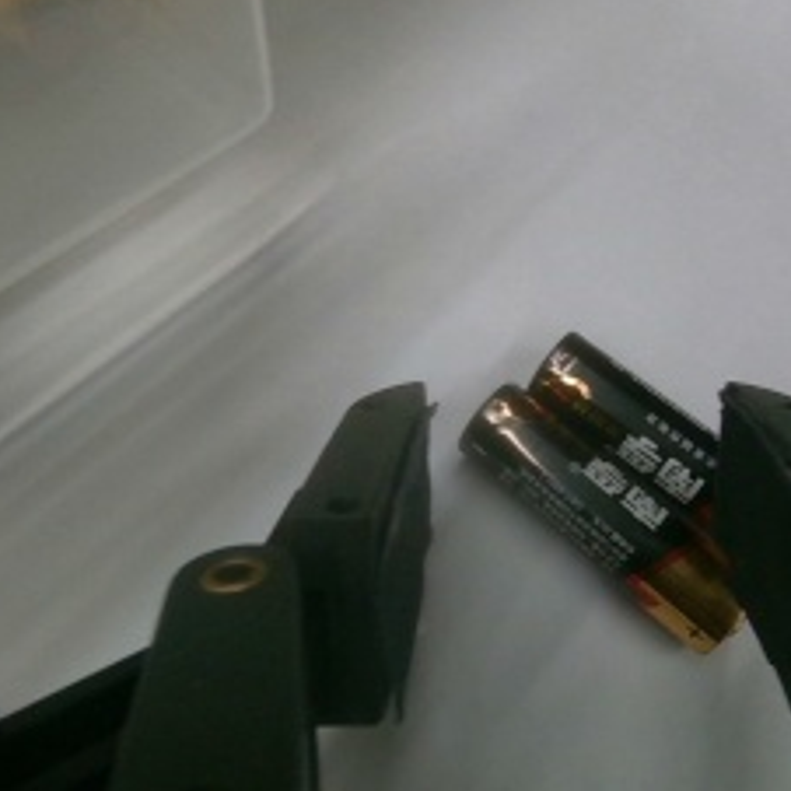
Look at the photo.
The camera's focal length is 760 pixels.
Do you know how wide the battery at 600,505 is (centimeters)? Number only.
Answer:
1.4
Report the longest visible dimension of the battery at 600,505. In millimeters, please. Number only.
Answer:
50
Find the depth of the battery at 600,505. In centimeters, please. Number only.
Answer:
11.3
